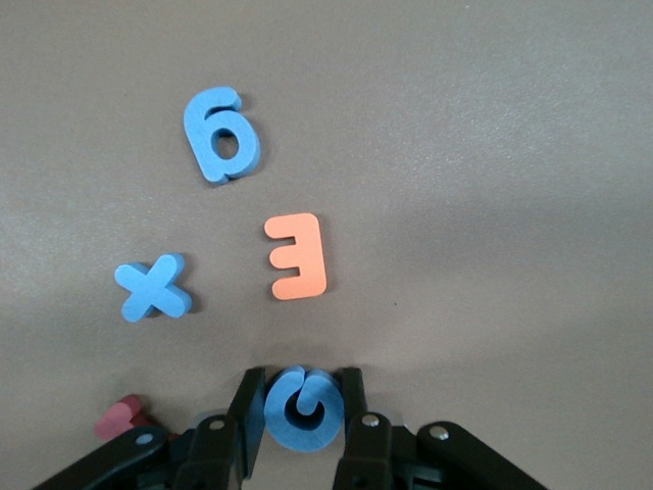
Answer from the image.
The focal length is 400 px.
Q1. How far into the scene is the spot at (x=259, y=306), counting from the camera?
A1. 6.2 inches

Q2. How far into the scene is the spot at (x=444, y=374), counting from the camera?
A2. 6.2 inches

Q3. How far into the scene is the spot at (x=403, y=424), counting from the camera?
A3. 6.3 inches

